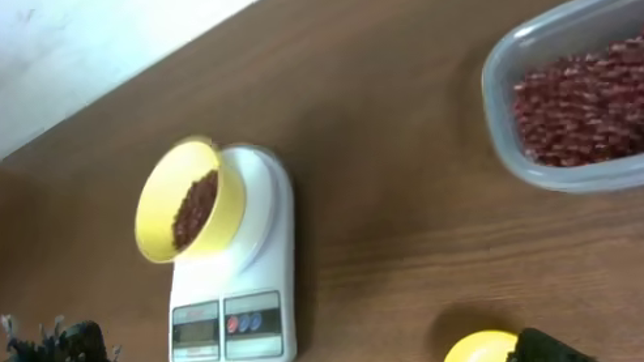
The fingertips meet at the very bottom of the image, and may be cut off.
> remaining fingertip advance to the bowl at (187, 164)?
Close to 33.8 centimeters.
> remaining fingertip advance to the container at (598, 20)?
Close to 20.9 centimeters.
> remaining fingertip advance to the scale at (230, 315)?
Close to 24.1 centimeters.
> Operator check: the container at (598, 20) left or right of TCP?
That's right.
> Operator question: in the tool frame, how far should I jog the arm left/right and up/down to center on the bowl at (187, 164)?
To center the bowl at (187, 164) on the tool axis, the gripper moves 13.2 centimeters to the left and 8.5 centimeters down.
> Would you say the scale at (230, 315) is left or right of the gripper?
Looks like left.
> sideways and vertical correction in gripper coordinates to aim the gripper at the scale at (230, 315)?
The gripper should go 7.9 centimeters to the left and 20.0 centimeters down.
